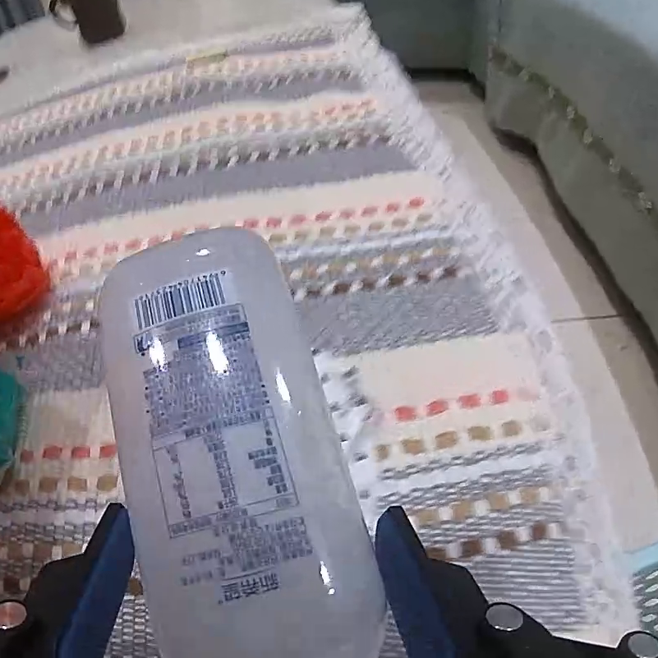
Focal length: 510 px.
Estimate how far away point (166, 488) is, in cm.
10.7
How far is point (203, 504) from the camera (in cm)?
10.4
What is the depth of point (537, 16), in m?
0.623
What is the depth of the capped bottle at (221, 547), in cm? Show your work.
Actual size ≈ 5.0 cm
Edges: (138, 569), (361, 511)
Size in the image = √((361 − 138)² + (569 − 511)²) = 230 px
Distance = focal length × actual size / size in the image = 510 × 5.0 / 230 = 11.1 cm
